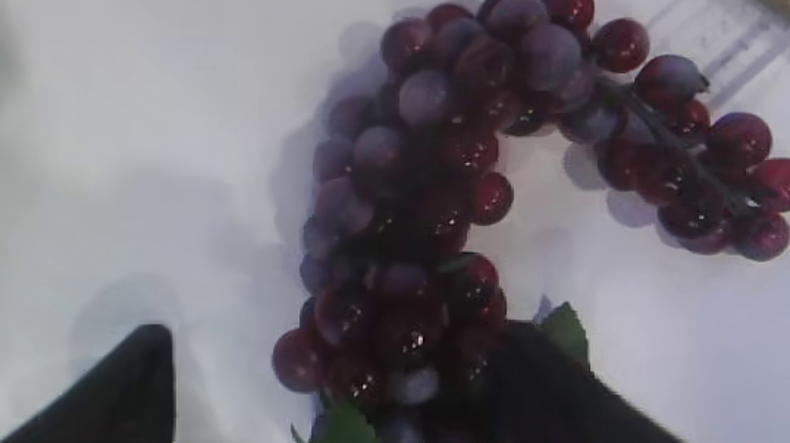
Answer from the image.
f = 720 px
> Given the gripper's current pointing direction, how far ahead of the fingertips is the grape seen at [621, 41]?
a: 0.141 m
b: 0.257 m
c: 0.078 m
a
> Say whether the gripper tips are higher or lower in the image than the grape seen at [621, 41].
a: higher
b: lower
b
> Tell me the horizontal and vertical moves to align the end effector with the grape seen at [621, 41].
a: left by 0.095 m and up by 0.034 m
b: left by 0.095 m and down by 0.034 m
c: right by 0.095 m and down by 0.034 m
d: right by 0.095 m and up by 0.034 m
d
